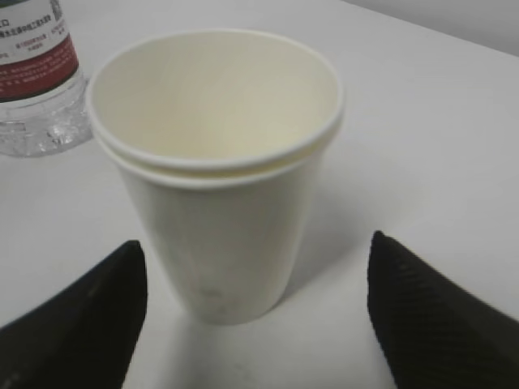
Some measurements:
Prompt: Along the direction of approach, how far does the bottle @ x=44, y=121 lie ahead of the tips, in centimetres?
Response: 11.0 cm.

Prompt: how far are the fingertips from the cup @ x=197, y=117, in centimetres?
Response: 6.0 cm.

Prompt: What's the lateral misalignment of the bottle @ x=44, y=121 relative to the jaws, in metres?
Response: Left: 0.111 m.

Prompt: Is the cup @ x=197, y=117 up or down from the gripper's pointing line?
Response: Up.

